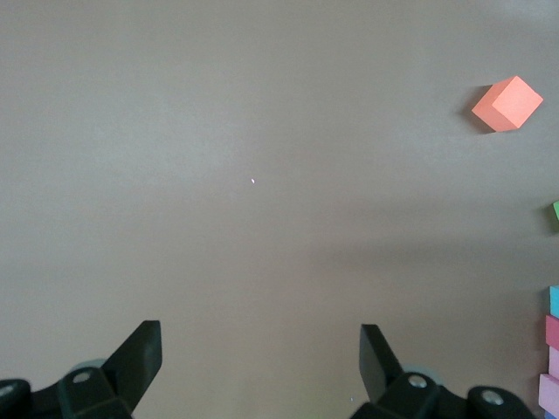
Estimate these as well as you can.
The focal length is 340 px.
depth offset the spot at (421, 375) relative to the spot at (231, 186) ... -51.9 cm.
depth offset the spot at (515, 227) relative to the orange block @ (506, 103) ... 8.9 cm.
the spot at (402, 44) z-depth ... 59.8 cm.
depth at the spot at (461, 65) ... 60.3 cm.
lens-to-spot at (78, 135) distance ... 61.3 cm.
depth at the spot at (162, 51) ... 59.7 cm.
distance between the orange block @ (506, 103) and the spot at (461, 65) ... 11.0 cm.
